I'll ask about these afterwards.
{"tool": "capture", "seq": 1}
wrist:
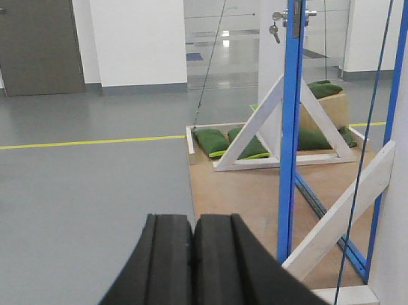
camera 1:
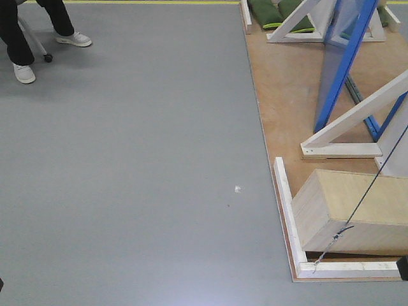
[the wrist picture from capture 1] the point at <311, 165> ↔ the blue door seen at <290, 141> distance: 1.22 metres
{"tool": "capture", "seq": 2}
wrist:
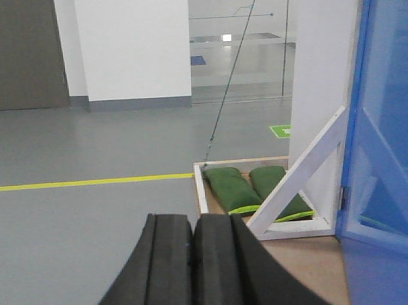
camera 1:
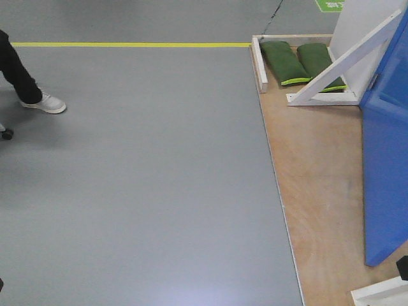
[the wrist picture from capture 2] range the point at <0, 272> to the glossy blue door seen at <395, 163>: 1.47 metres
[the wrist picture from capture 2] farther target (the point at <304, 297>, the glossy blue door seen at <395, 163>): the glossy blue door seen at <395, 163>
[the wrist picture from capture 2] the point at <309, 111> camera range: 1.74 metres
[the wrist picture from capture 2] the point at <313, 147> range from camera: 1.43 metres
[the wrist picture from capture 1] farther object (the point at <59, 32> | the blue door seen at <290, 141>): the point at <59, 32>
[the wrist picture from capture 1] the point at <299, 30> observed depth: 1.03 metres
